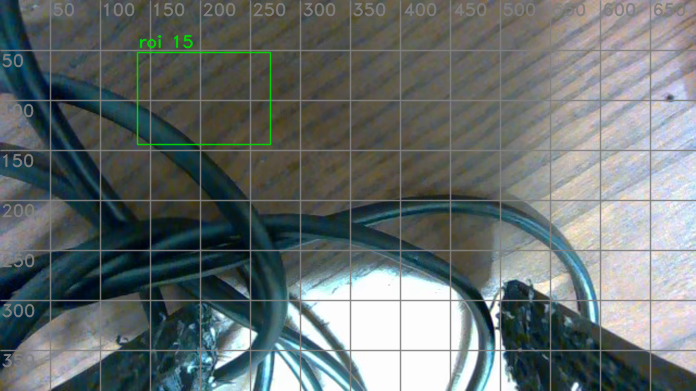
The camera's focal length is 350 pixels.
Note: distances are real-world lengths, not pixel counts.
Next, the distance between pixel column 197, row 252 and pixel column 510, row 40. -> 8.9 cm
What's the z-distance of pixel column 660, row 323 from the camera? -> 11.9 cm
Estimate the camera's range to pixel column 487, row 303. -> 10.7 cm
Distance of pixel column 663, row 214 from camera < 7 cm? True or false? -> false
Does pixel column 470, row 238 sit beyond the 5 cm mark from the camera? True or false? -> true
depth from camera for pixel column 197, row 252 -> 8.0 cm
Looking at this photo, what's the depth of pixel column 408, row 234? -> 9.7 cm
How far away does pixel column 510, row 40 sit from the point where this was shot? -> 8.5 cm
